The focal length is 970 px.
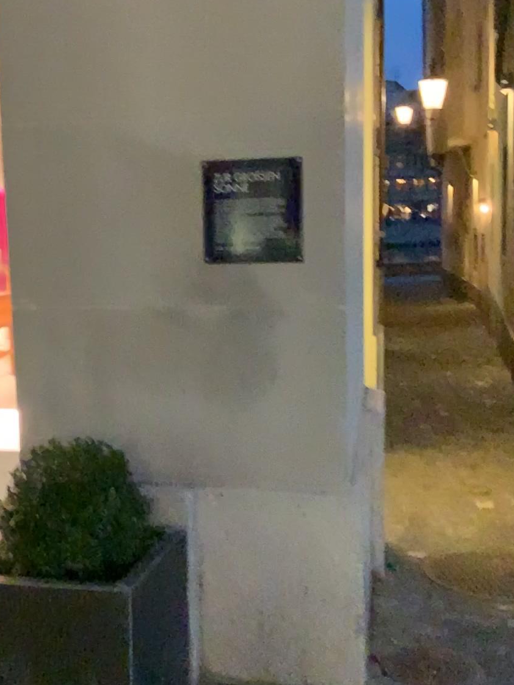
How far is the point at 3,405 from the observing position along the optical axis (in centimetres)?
407

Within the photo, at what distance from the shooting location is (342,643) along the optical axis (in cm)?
274

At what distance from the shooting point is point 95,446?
8.51 feet

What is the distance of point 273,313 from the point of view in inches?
105

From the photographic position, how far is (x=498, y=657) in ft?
9.88

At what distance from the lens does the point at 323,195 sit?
102 inches

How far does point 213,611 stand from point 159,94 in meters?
1.47

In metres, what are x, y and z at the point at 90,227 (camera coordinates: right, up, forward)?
(-0.47, 0.33, 2.75)

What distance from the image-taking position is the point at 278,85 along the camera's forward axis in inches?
102

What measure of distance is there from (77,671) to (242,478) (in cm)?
74

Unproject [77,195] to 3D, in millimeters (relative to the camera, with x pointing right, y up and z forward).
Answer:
(-512, 419, 2743)

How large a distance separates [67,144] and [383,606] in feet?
6.26

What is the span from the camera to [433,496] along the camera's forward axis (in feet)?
16.3

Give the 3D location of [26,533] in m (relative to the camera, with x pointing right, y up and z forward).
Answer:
(-0.57, -0.47, 2.37)

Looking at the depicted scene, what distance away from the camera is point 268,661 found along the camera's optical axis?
2.80 meters

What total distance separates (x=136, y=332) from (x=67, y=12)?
91 cm
